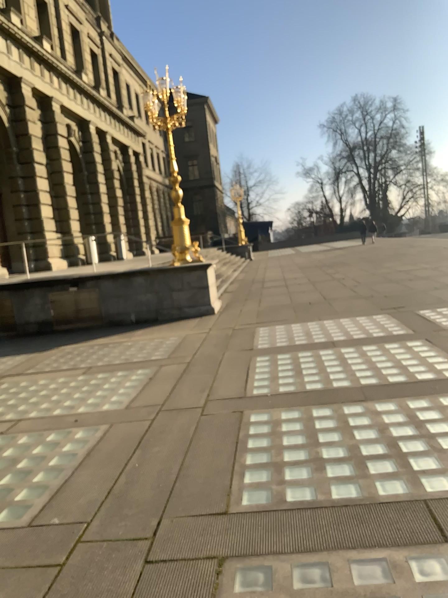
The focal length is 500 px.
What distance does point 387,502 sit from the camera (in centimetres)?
282

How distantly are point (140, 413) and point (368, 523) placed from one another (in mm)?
2589

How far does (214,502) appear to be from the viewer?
3.04 m

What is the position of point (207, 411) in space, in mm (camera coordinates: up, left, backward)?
(-1077, 139, -4559)

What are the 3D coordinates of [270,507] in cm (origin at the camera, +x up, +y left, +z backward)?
(-124, -28, -291)

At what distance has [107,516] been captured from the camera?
119 inches

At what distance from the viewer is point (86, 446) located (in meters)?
4.11

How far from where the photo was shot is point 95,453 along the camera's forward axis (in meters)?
3.95

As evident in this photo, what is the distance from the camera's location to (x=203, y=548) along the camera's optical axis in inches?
102

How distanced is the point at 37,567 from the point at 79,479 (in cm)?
95

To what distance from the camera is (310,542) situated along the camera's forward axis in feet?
8.34

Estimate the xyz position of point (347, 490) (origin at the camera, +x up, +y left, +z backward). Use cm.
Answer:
(-118, -74, -300)

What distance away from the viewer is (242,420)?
4.26 m

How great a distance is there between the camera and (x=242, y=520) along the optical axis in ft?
9.18
